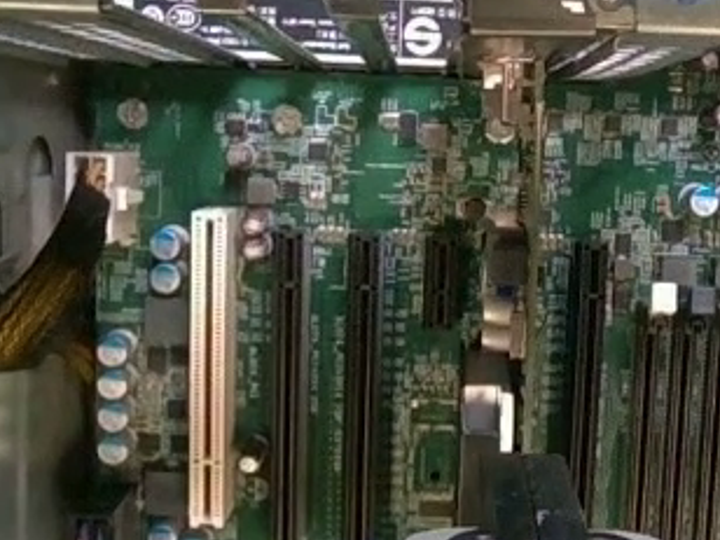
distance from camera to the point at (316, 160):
25 centimeters
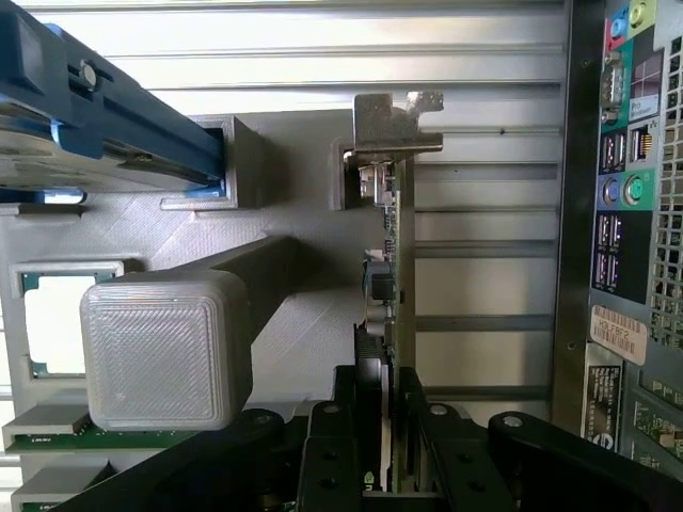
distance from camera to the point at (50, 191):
20 centimeters
